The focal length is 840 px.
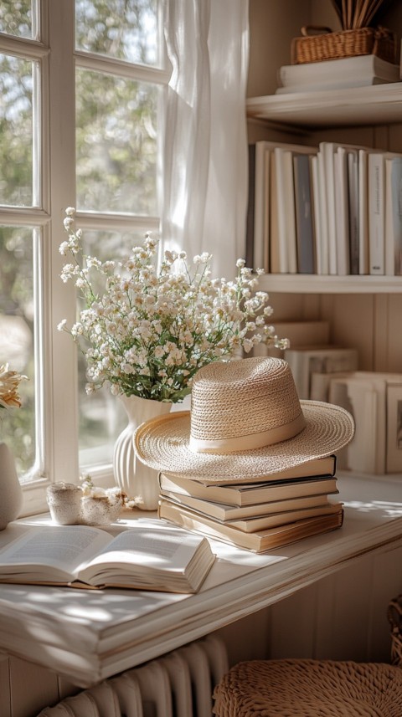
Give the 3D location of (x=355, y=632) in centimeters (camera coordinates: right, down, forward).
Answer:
(42, 75, 229)

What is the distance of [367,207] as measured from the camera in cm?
212

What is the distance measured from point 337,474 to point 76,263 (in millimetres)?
868

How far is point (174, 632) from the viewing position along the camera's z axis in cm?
128

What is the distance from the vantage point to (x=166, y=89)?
6.92 ft

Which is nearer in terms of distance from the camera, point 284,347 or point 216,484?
point 216,484

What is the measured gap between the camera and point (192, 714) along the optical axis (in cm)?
187

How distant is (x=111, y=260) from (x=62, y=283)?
0.20 m

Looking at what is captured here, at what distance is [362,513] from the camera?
6.02ft

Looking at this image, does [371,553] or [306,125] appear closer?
[371,553]

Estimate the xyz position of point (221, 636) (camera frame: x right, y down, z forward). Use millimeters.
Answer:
(53, 712, 2156)

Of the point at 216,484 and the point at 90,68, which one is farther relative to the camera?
the point at 90,68

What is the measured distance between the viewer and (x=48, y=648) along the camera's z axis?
1.24 m

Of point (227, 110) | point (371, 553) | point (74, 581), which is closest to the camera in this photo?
point (74, 581)

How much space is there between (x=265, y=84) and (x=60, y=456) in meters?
1.18

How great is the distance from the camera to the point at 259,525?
1.59 metres

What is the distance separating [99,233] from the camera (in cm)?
204

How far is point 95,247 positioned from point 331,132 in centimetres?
85

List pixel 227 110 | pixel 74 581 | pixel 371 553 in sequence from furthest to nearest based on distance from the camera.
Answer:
pixel 227 110 > pixel 371 553 > pixel 74 581

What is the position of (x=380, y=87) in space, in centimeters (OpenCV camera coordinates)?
(43, -65, 201)

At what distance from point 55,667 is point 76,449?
2.59ft

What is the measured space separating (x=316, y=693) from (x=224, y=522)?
435mm

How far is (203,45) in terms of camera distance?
6.56ft
